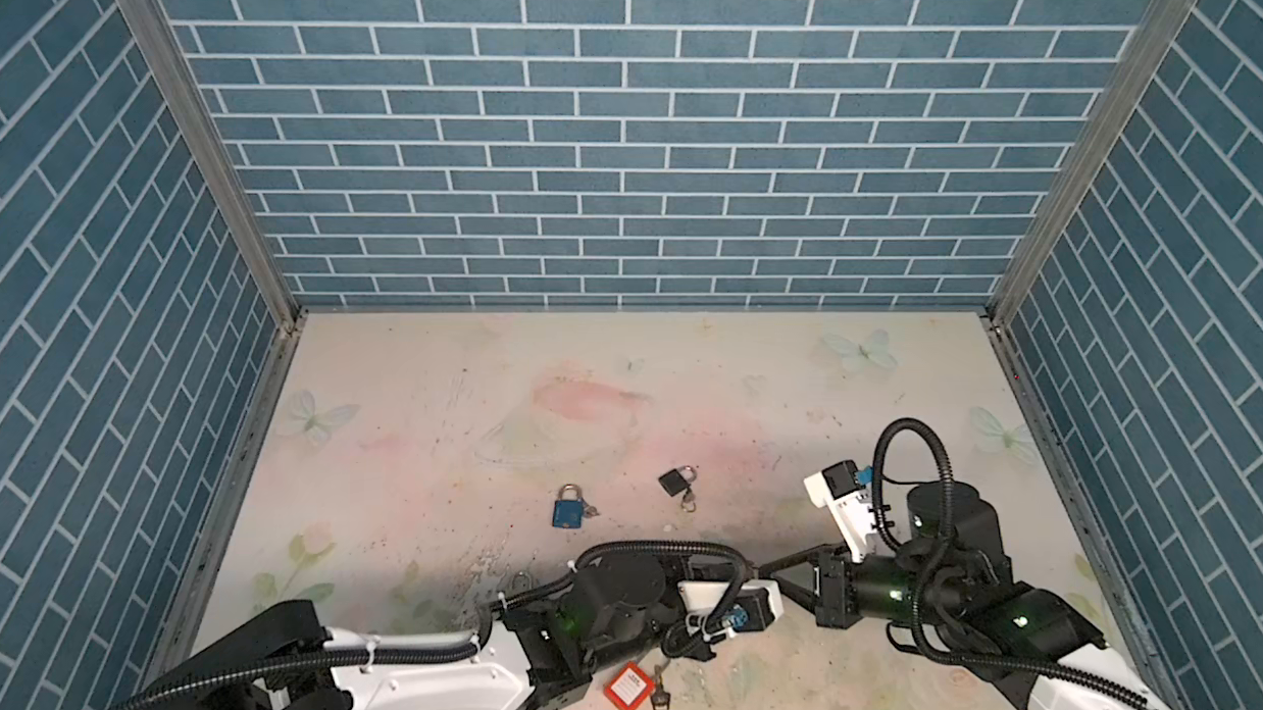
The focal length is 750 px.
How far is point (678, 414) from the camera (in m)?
1.113
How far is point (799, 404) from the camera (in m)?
1.116
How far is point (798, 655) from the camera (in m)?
0.884
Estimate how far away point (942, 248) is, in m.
1.186
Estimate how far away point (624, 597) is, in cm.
60.0
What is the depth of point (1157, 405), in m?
0.920
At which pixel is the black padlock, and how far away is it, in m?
(674, 482), 1.026 m
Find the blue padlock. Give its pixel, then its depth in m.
(567, 510), 0.993 m
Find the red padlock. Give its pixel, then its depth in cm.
(629, 689), 83.9 cm
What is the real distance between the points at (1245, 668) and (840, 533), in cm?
50.0
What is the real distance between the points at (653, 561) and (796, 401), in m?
0.562
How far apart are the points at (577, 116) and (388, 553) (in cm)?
62.3
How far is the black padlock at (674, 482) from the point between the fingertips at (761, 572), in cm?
28.3
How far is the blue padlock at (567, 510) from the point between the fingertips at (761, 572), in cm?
31.7
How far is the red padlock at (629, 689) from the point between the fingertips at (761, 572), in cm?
21.6
